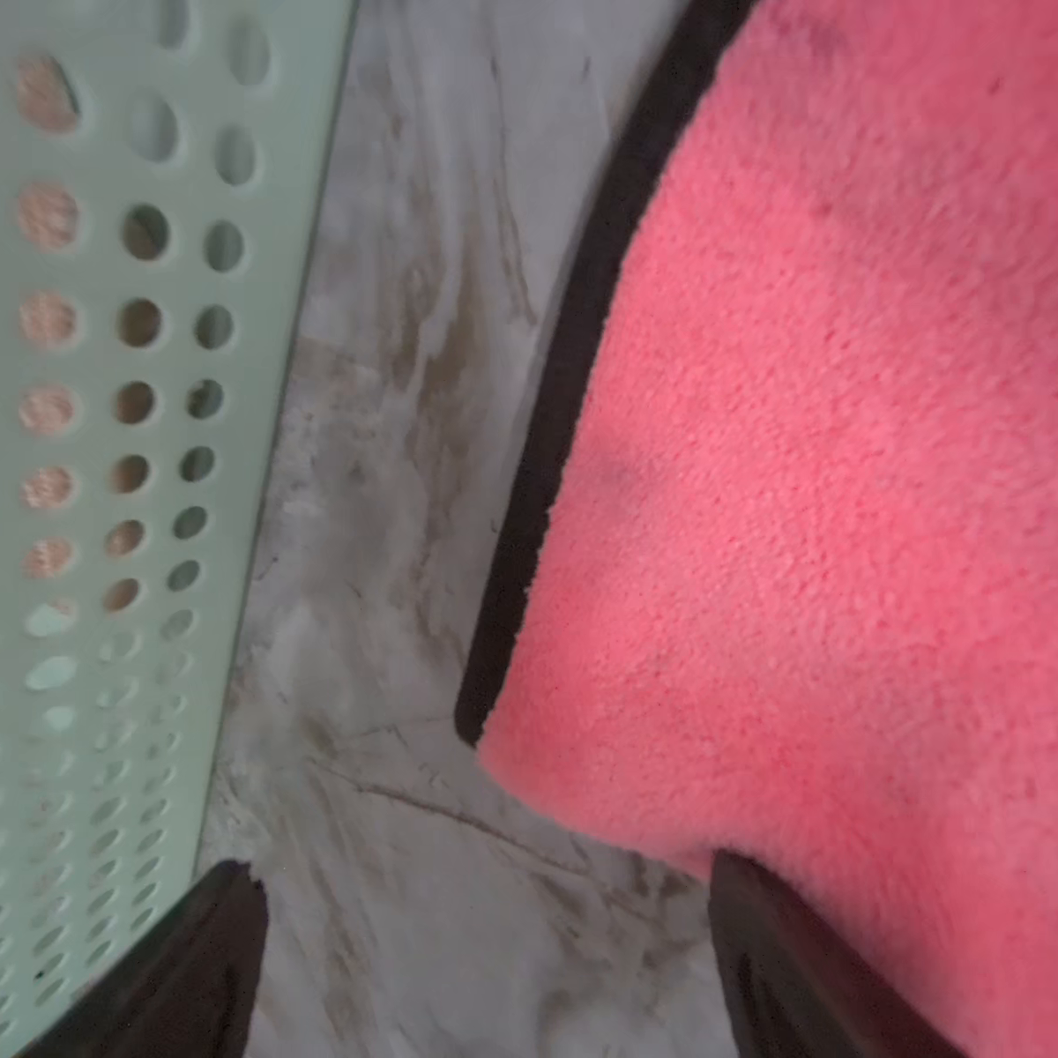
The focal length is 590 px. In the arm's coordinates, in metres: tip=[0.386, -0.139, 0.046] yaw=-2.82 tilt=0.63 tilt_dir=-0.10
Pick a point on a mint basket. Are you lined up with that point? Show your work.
Mint basket: at (38, 549)
Going straight down, the gripper lands at: (574, 776)
Error right in the image: about -0.079 m
Error up in the image: about 0.045 m
Image right, in the arm's axes = (cos(yaw), sin(yaw)) = (cos(-2.82), sin(-2.82)) = (-0.949, -0.316)
Image up, in the arm's axes = (-sin(yaw), cos(yaw)) = (0.316, -0.949)
Move = error right * image right + error up * image up = -0.079 * (-0.949, -0.316) + 0.045 * (0.316, -0.949) = (0.089, -0.018) m
New position = tip + move = (0.386, -0.139) + (0.089, -0.018) = (0.475, -0.157) m
Length of the move = sqrt(0.089^2 + (-0.018)^2) = 0.091 m
Lined up (within 0.02 m)? 0.091 >= 0.02, so no
